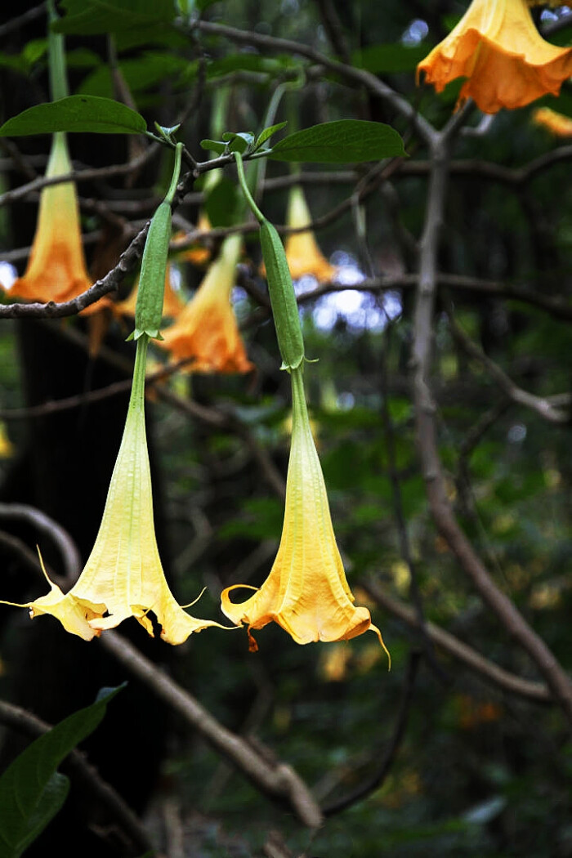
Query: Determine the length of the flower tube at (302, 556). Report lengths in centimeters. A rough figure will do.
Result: roughly 17 centimetres
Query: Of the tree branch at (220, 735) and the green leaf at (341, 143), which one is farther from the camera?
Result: the tree branch
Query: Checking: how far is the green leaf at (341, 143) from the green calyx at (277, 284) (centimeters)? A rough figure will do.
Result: roughly 11 centimetres
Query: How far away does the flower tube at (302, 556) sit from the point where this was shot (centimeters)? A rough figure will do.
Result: roughly 70 centimetres
